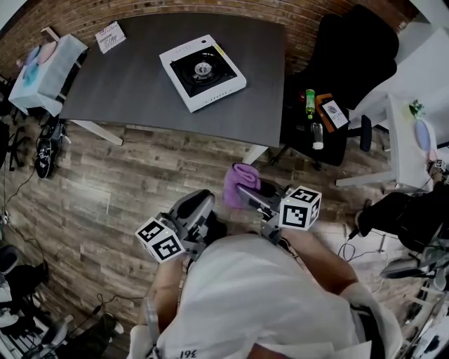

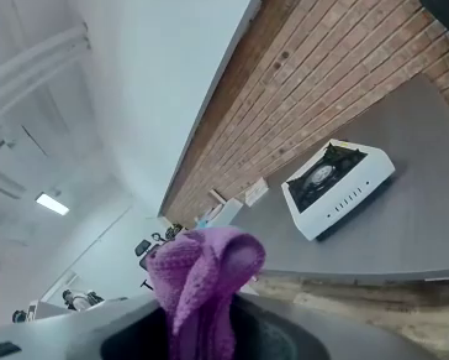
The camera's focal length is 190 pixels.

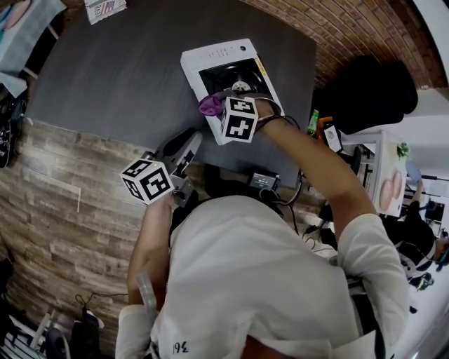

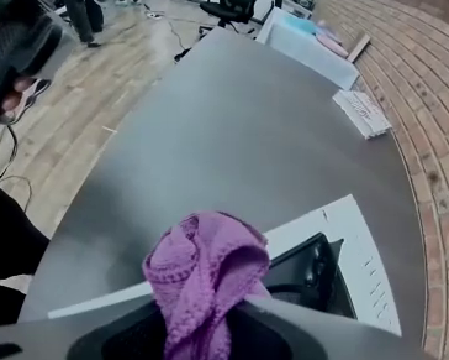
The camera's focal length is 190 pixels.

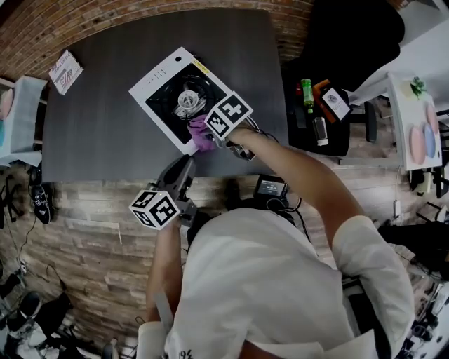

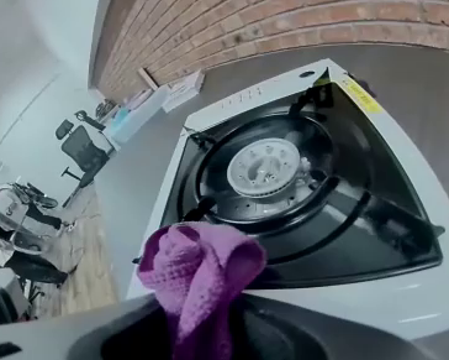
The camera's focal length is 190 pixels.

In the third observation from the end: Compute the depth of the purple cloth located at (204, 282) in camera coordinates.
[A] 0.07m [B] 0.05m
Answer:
[A] 0.07m
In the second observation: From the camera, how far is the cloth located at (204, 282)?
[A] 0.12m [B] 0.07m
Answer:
[B] 0.07m
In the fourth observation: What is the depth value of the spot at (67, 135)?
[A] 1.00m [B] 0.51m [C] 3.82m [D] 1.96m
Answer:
[A] 1.00m
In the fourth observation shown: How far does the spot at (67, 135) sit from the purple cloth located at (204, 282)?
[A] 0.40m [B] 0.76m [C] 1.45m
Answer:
[C] 1.45m
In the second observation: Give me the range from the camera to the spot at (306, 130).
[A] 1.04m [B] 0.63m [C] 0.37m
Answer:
[A] 1.04m
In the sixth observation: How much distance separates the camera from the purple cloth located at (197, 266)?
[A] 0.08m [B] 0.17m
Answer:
[A] 0.08m
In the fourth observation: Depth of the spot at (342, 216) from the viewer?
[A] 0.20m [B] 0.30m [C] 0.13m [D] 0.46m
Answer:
[A] 0.20m
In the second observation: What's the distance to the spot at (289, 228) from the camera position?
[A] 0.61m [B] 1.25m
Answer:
[A] 0.61m
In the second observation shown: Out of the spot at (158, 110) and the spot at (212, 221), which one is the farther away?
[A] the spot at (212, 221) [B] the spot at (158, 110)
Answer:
[A] the spot at (212, 221)
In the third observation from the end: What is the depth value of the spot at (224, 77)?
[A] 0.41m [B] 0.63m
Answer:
[A] 0.41m
